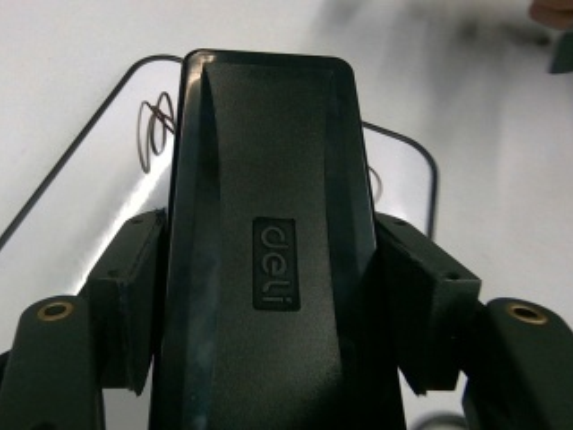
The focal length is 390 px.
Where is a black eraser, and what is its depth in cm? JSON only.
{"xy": [265, 251], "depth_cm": 7.7}
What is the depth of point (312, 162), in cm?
8.6
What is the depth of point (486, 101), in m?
0.228
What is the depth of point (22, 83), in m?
0.194
